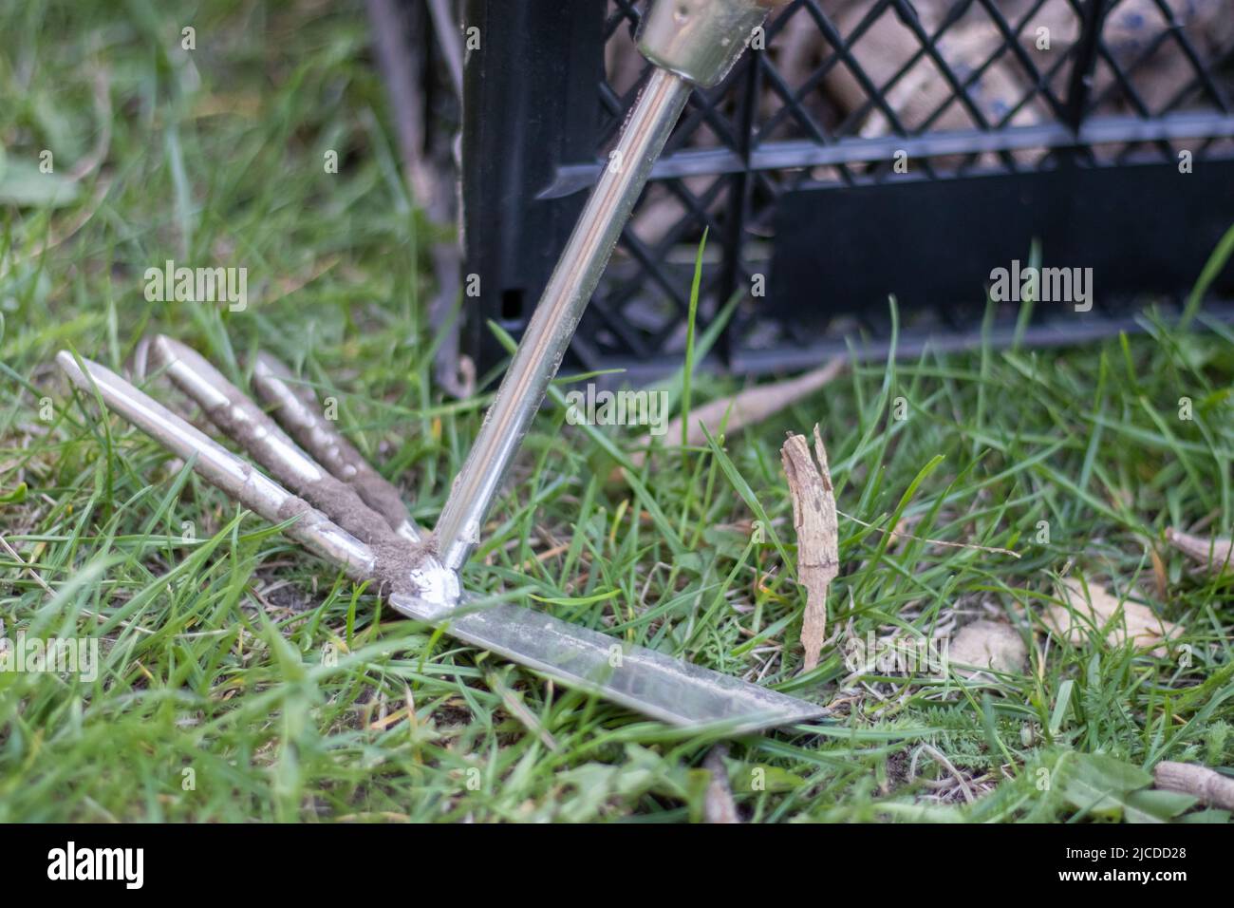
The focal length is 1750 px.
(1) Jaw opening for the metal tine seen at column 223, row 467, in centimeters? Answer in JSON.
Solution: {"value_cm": 0.8}
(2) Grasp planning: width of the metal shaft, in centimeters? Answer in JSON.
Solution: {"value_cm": 0.8}
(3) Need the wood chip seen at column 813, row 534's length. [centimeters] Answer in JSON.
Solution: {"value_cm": 4.8}
